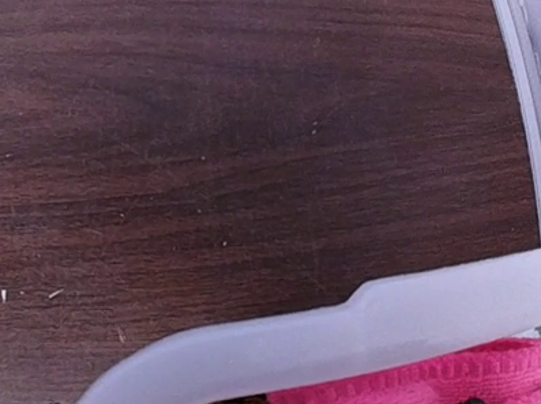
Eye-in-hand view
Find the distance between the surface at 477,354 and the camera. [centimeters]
9.3 cm

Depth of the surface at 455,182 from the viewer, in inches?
7.9 in

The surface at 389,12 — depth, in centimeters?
20.6 cm

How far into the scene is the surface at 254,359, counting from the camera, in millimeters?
77 mm

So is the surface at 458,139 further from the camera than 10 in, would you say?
no

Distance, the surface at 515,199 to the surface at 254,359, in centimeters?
18.0 cm

